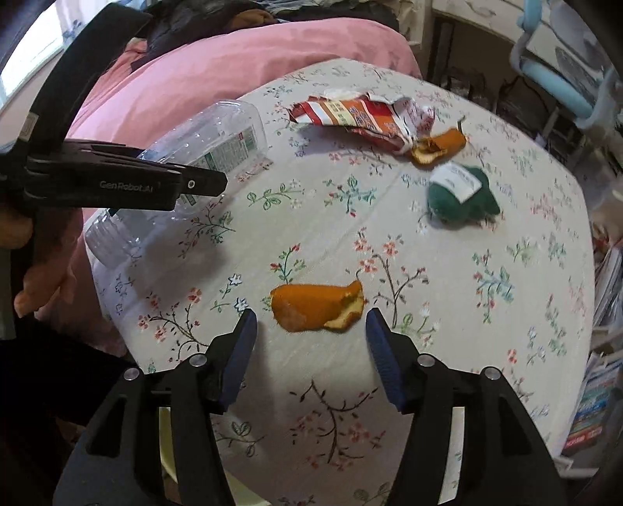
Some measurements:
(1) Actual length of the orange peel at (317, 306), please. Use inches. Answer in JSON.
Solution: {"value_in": 1.9}
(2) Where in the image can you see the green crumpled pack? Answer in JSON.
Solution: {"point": [459, 194]}
